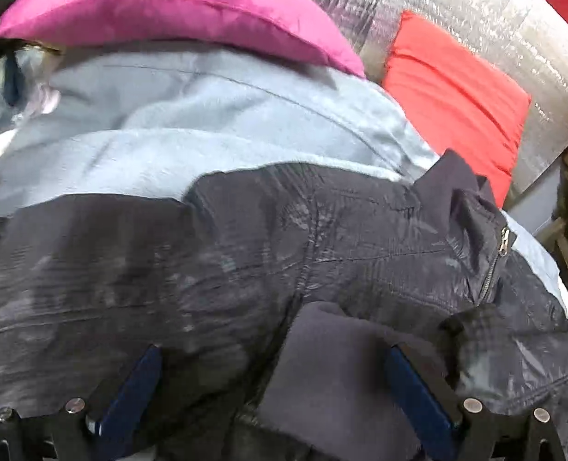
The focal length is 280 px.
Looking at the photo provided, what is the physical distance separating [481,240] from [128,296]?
29.3cm

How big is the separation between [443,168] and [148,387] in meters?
0.333

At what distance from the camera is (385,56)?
23.59 inches

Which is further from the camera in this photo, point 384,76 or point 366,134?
point 384,76

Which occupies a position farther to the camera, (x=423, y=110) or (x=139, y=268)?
(x=423, y=110)

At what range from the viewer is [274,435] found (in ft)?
0.345

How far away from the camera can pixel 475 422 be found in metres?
0.052

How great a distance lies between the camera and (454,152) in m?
0.288

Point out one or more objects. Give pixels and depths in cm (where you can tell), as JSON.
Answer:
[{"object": "red cushion", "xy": [458, 93], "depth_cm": 49.1}, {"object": "pink pillow", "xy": [181, 1]}, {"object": "dark quilted jacket", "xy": [227, 273], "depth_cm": 15.4}, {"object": "silver padded board", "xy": [481, 10]}, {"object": "grey bedspread", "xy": [190, 139], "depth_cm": 26.2}]

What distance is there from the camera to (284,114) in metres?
0.296

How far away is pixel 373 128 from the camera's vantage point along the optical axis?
34.1 cm

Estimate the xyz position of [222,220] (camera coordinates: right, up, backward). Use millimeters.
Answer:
(-40, 7, -183)

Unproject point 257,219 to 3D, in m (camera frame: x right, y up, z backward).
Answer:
(-0.018, 0.007, -0.193)

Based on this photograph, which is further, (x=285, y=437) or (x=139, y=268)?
(x=139, y=268)

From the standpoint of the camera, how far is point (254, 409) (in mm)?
109

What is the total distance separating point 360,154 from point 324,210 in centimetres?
14.3

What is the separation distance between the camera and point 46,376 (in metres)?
0.077

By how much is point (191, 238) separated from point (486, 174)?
617mm
